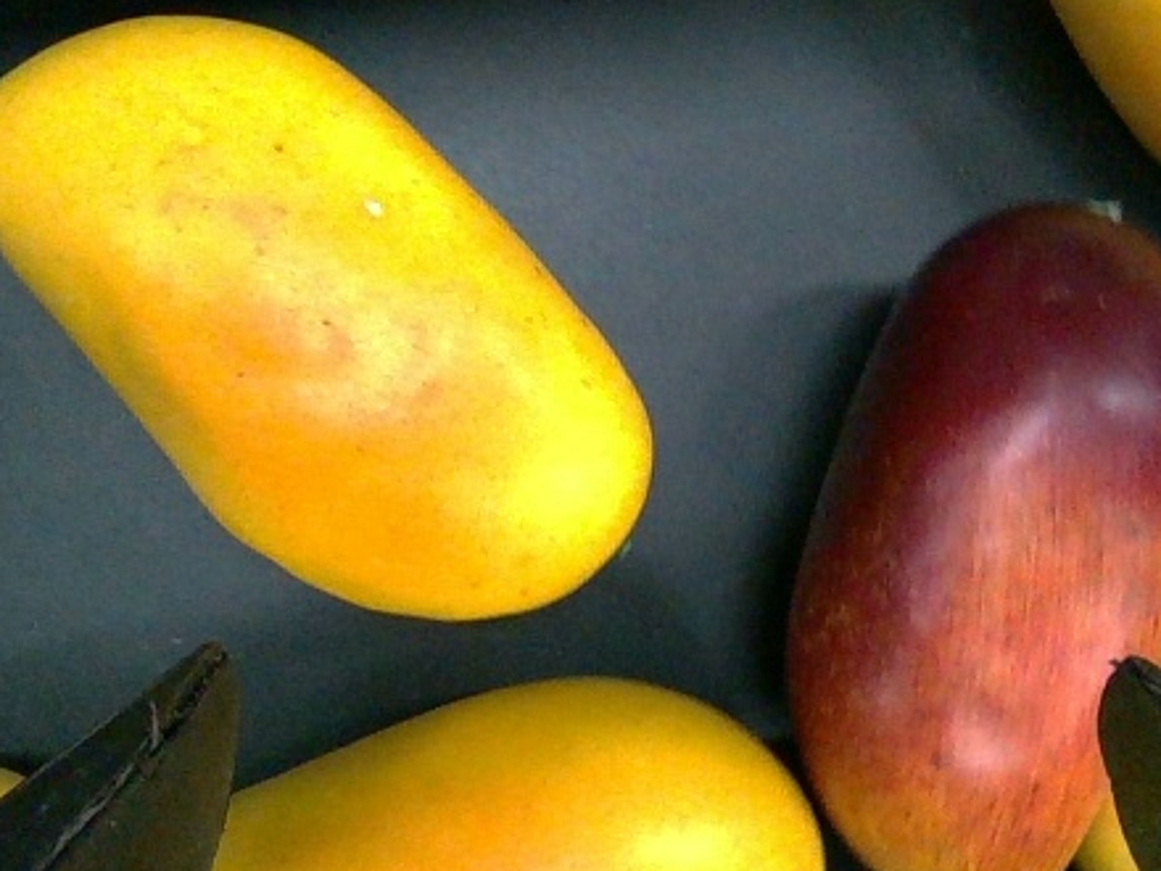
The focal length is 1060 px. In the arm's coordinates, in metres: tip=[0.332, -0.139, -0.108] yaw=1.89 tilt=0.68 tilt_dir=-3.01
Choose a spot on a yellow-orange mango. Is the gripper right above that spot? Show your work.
Yellow-orange mango: at (502, 861)
Going straight down, the gripper lands at: (539, 644)
Gap right in the image ~ -0.010 m
Gap up in the image ~ -0.029 m
Image right, in the arm's axes = (cos(yaw), sin(yaw)) = (cos(1.89), sin(1.89)) = (-0.314, 0.949)
Image up, in the arm's axes = (-sin(yaw), cos(yaw)) = (-0.949, -0.314)
Move = gap right * image right + gap up * image up = -0.010 * (-0.314, 0.949) + (-0.029) * (-0.949, -0.314) = (0.031, 0.000) m
New position = tip + move = (0.332, -0.139) + (0.031, 0.000) = (0.363, -0.139) m
Distance to move = sqrt(0.031**2 + 0.000**2) = 0.031 m
Lined up (within 0.02 m)? 0.031 >= 0.02, so no
